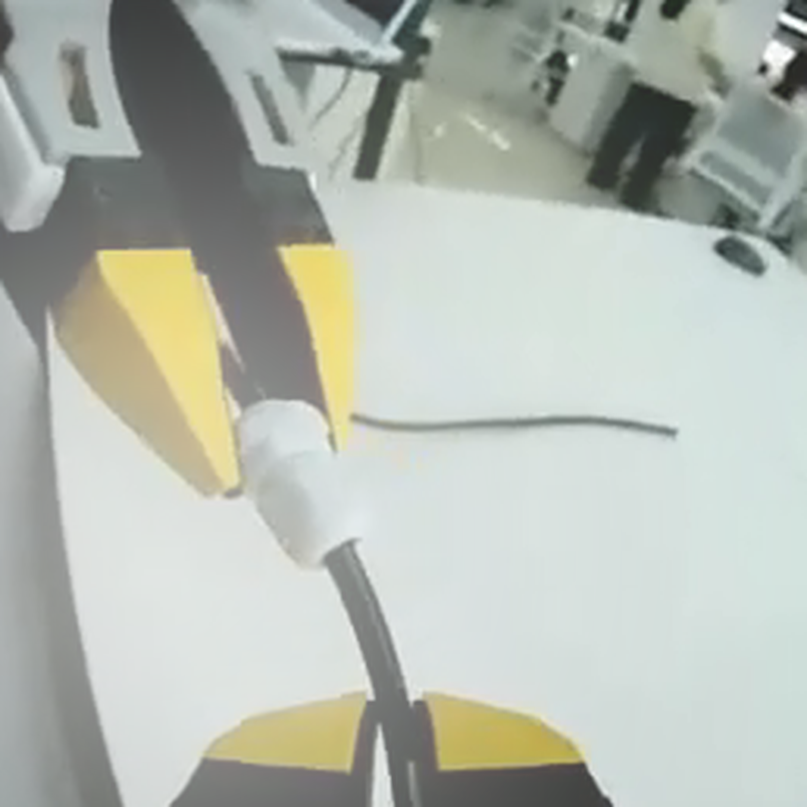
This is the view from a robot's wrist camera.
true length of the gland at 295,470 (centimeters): 3
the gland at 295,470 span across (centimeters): 2
